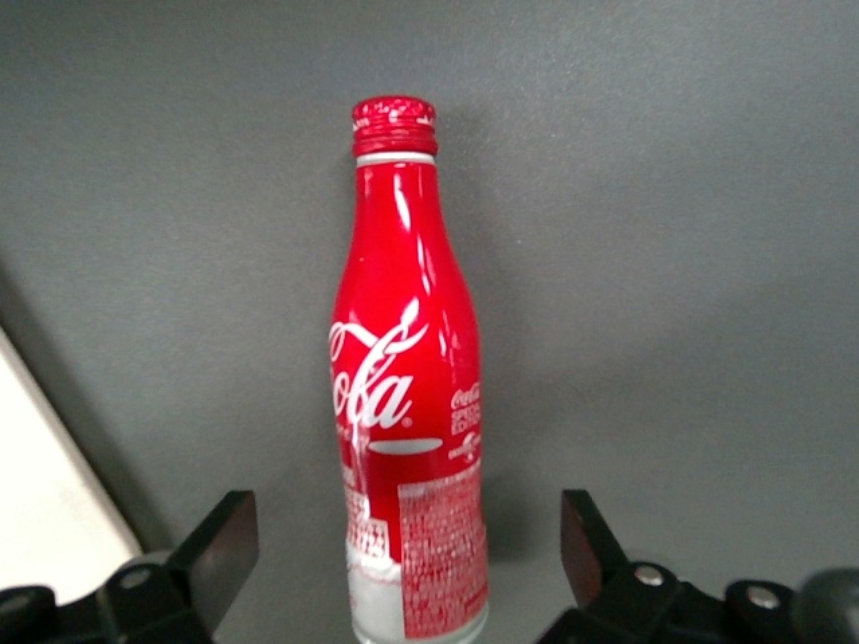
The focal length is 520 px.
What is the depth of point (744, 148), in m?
0.197
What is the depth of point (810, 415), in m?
0.211
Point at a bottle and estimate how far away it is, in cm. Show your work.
Location: (404, 348)
Edge pixels: (331, 373), (478, 368)
Size in pixels = √((478 - 331)² + (373 - 368)²) = 147 px
Physical size ≈ 4.8 cm
Depth = focal length × physical size / size in pixels = 520 × 4.8 / 147 = 17.0 cm
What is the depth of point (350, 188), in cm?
20.0
